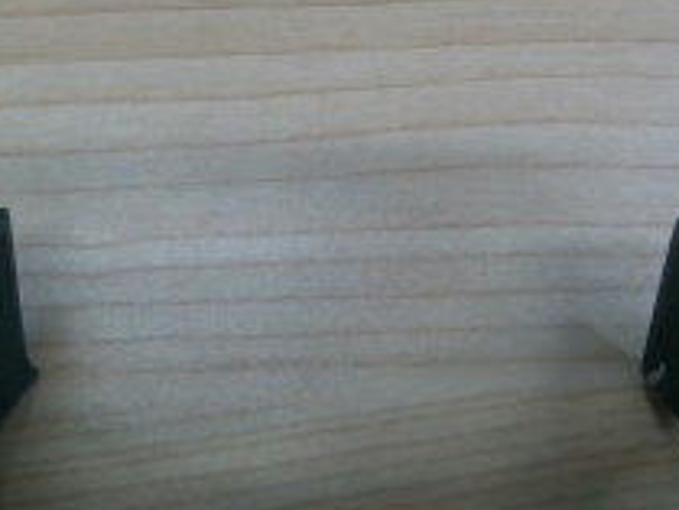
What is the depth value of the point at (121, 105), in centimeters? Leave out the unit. 11.9
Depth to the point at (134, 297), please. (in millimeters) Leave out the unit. 106
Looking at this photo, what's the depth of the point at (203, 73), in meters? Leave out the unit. 0.123
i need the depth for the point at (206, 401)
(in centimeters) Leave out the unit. 10.2
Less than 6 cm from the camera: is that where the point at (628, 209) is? No
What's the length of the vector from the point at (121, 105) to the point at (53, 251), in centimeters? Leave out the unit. 2.9
